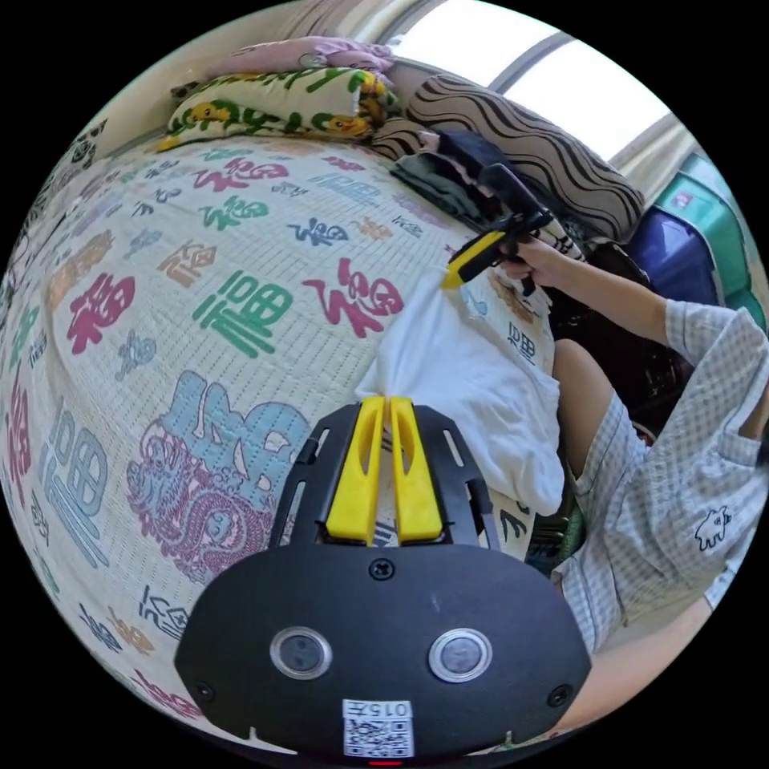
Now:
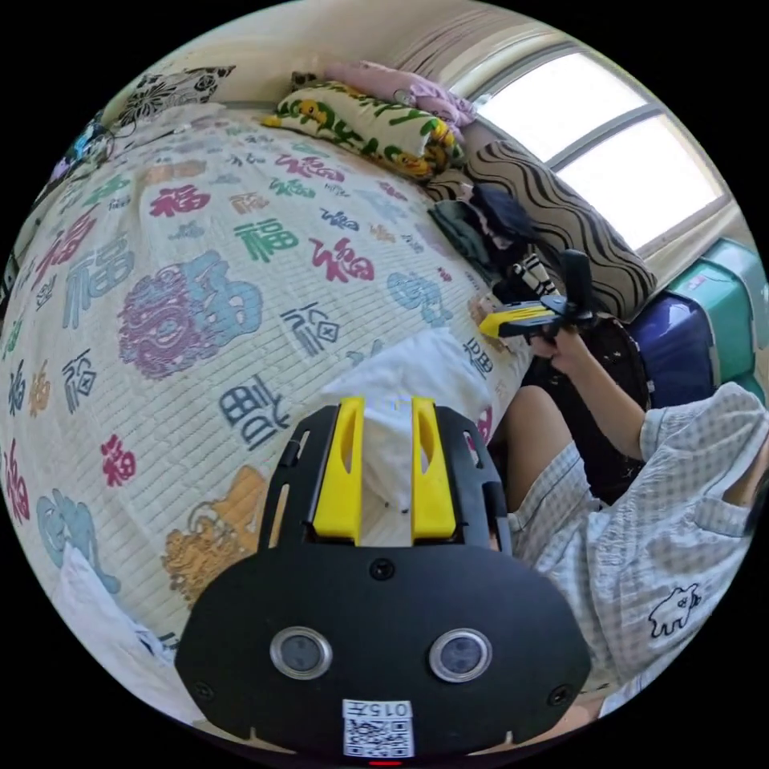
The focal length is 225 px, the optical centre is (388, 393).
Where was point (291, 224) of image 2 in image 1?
[265, 270]
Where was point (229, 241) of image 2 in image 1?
[199, 342]
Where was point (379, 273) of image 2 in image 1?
[405, 293]
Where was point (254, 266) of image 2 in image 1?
[260, 369]
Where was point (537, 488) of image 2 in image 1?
[594, 452]
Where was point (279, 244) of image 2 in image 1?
[270, 313]
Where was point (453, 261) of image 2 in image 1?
[451, 229]
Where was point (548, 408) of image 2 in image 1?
[585, 362]
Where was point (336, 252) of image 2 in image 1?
[346, 288]
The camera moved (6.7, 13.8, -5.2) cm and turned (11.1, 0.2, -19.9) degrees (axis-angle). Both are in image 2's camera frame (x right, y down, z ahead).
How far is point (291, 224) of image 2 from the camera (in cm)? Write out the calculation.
Same point in image 1: (265, 270)
Lens distortion: too large to triangulate
Depth ≈ 28.0 cm
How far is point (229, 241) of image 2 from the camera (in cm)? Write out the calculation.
Same point in image 1: (199, 342)
Lens distortion: too large to triangulate
Depth ≈ 21.9 cm
